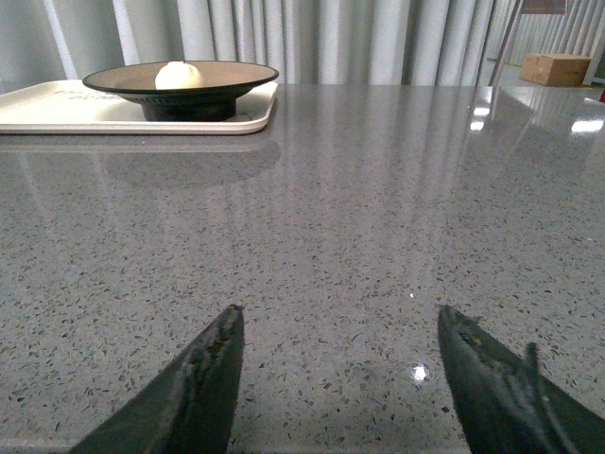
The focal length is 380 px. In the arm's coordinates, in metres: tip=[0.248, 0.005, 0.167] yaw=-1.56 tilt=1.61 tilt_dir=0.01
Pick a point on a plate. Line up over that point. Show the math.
Plate: pixel (198, 99)
Where the gripper would land: (330, 433)
Error right in the picture ≈ -0.120 m
Error up in the picture ≈ 0.343 m
Picture right, in the arm's axes = (cos(yaw), sin(yaw)) = (cos(-1.56), sin(-1.56)) = (0.011, -1.000)
Picture up, in the arm's axes = (-sin(yaw), cos(yaw)) = (1.000, 0.011)
Move = error right × picture right + error up × picture up = -0.120 × (0.011, -1.000) + 0.343 × (1.000, 0.011) = (0.342, 0.124) m
New position = tip + move = (0.248, 0.005) + (0.342, 0.124) = (0.590, 0.129) m
Distance to move = √(0.342² + 0.124²) = 0.364 m
Lined up already (within 0.02 m)? 0.364 ≥ 0.02, so no
